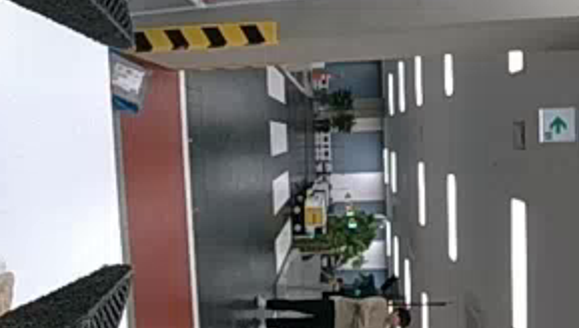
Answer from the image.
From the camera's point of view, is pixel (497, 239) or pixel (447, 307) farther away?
pixel (447, 307)
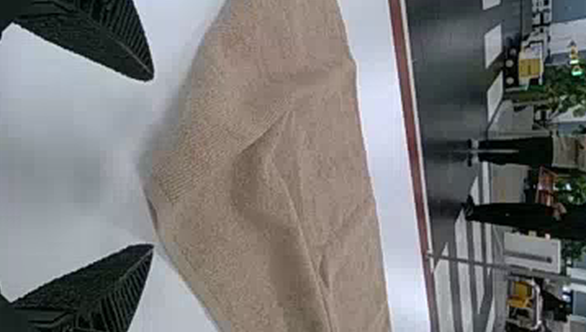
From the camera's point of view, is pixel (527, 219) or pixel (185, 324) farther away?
pixel (527, 219)
